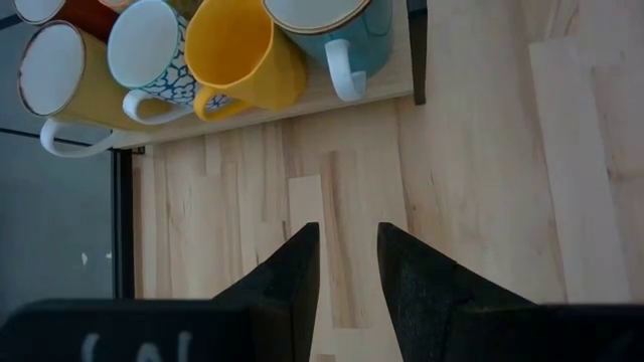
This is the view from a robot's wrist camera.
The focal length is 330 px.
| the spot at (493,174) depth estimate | 33 cm |
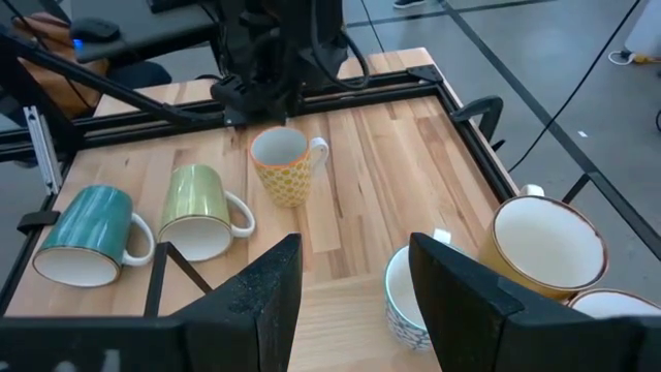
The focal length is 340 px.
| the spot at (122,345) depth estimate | 4 cm |
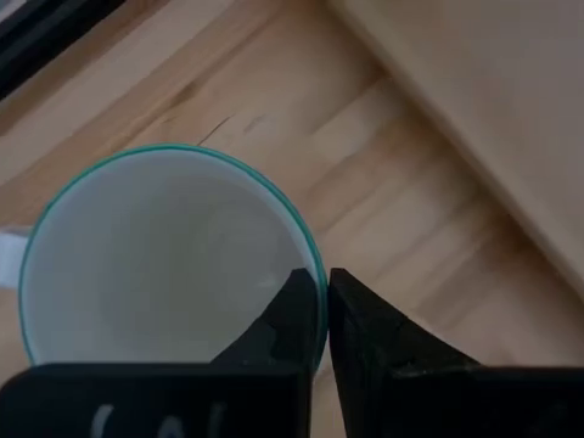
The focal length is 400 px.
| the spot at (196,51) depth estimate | 23 cm |
